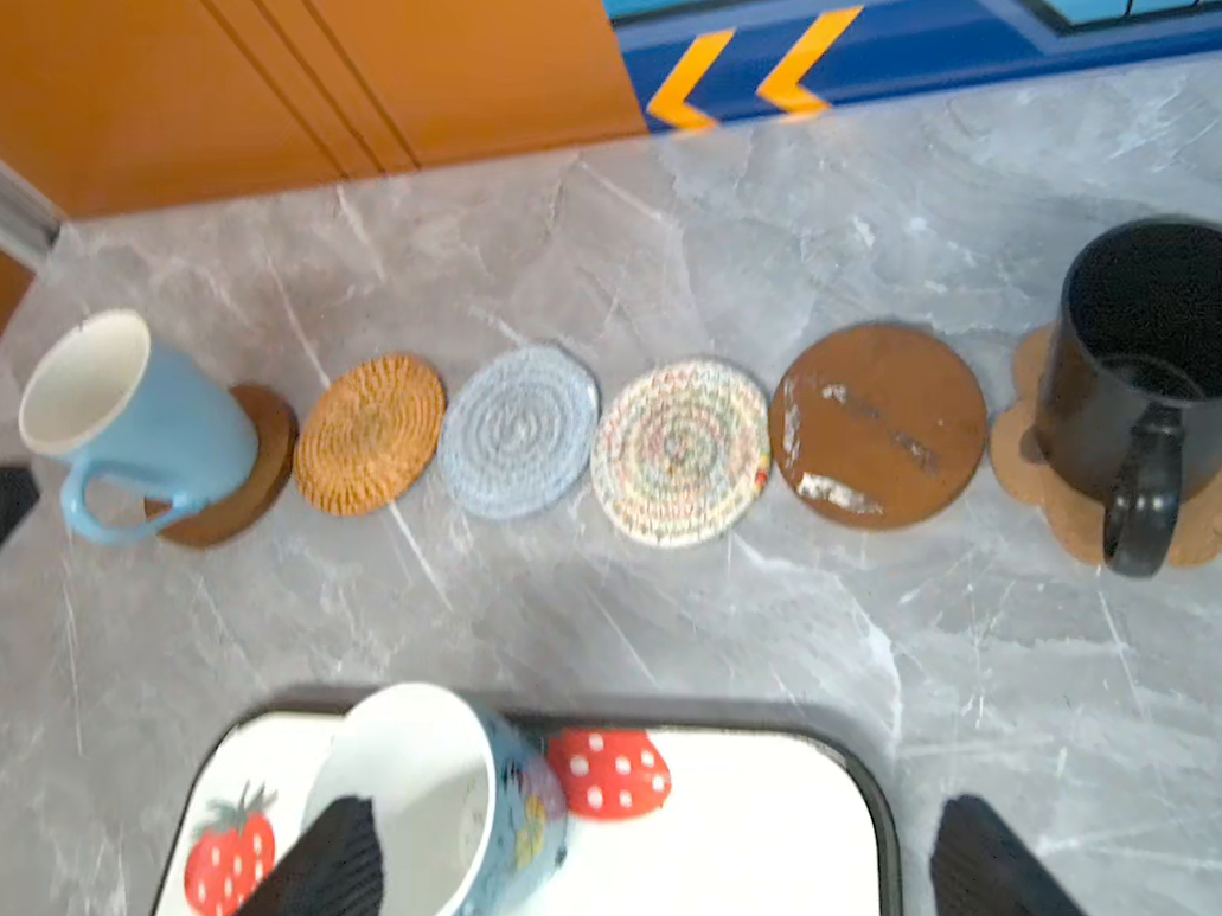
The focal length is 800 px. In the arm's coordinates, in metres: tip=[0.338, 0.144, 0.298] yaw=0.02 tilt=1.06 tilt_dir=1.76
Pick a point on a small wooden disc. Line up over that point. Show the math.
Small wooden disc: at (880, 408)
Going straight down, the gripper lands at: (857, 896)
Error right in the picture ≈ 0.040 m
Error up in the picture ≈ 0.203 m
Picture right, in the arm's axes = (cos(yaw), sin(yaw)) = (cos(0.02), sin(0.02)) = (1.000, 0.020)
Picture up, in the arm's axes = (-sin(yaw), cos(yaw)) = (-0.020, 1.000)
Move = error right * picture right + error up * picture up = 0.040 * (1.000, 0.020) + 0.203 * (-0.020, 1.000) = (0.036, 0.204) m
Goal = tip + move = (0.338, 0.144) + (0.036, 0.204) = (0.374, 0.348) m
Distance to move = sqrt(0.036^2 + 0.204^2) = 0.207 m
Lined up before the move (within 0.02 m)? 0.207 >= 0.02, so no
